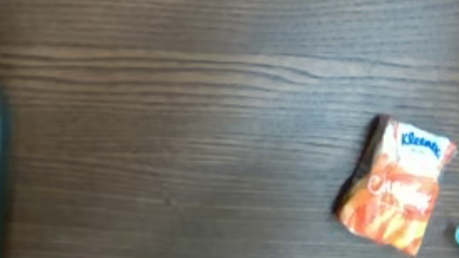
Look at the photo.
Q1. What would you say the width of the orange tissue pack is? In inches, please.
A1. 2.0 inches

Q2. Please estimate the real-world length of the orange tissue pack, taking its longest visible dimension. In inches, please.
A2. 2.8 inches

Q3. i need the depth for the orange tissue pack
In inches, please.
A3. 12.9 inches

